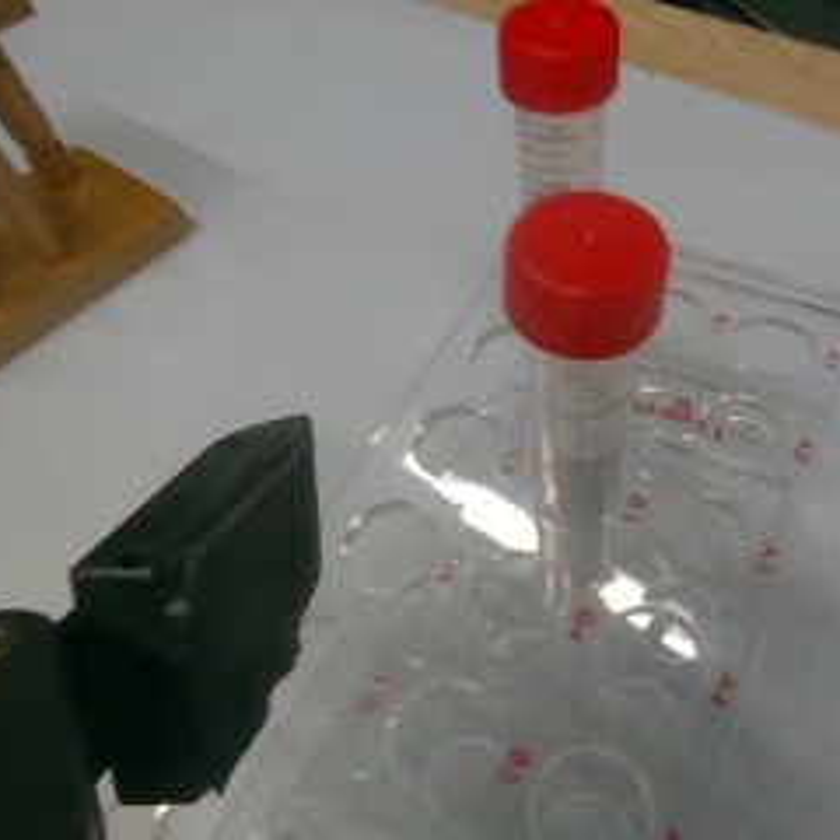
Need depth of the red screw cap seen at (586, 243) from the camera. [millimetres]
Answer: 92
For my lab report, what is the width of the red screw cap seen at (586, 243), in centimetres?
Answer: 1.9
